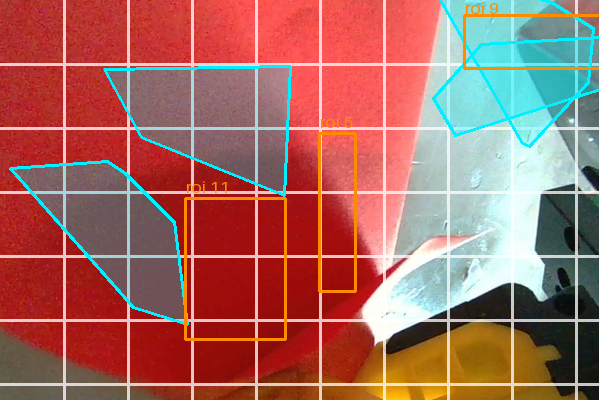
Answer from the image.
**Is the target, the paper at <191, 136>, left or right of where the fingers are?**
Left

